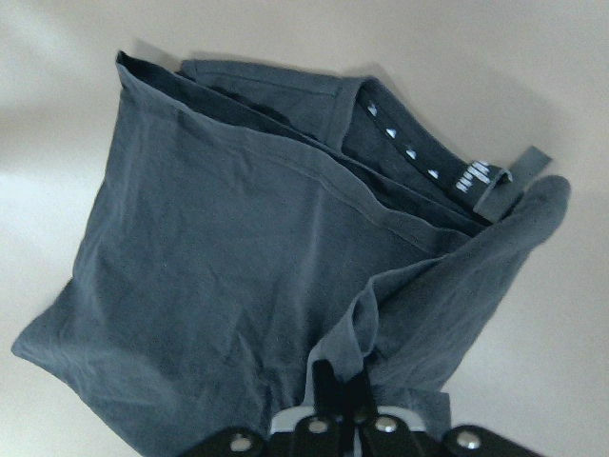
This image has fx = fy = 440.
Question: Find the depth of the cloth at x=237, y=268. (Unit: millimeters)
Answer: 350

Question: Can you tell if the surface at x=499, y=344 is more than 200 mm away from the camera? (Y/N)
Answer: Y

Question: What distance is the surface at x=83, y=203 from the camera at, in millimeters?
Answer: 416

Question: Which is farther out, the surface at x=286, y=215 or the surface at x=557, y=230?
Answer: surface at x=286, y=215

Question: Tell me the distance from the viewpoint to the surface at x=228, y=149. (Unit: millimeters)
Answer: 336

